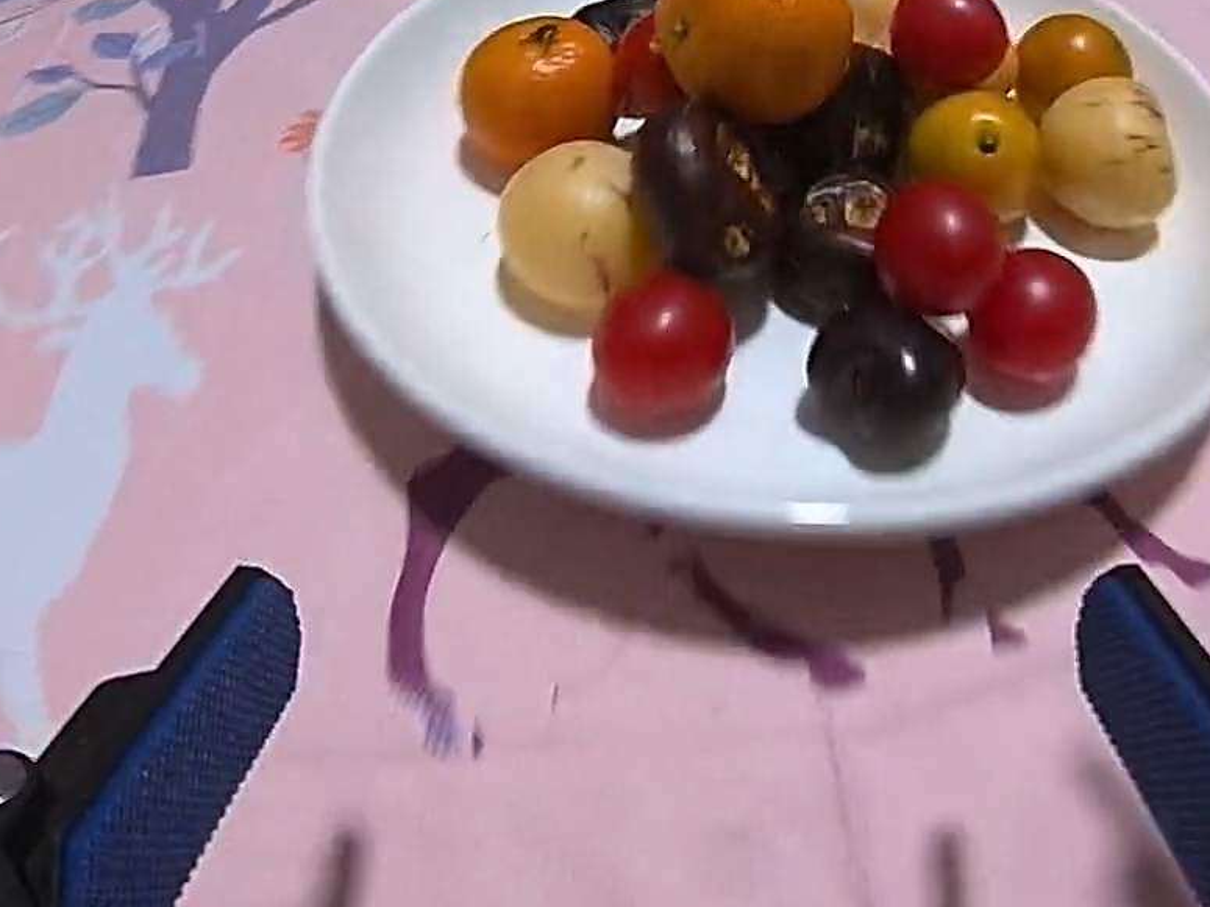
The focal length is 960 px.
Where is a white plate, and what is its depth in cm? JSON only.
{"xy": [400, 224], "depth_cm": 24.3}
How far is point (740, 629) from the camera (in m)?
0.186
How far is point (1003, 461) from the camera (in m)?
0.194
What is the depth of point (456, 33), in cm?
29.2
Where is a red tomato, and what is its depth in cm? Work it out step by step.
Position in the image: (937, 245)
Opposite edges: (908, 306), (967, 189)
Apparent span = √((967 - 908)² + (306 - 189)²) = 131 px
Actual span ≈ 2.8 cm
Distance from the camera = focal length · actual span / apparent span = 960 · 2.8 / 131 = 20.5 cm
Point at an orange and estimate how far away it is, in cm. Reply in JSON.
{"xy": [756, 27], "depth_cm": 20.6}
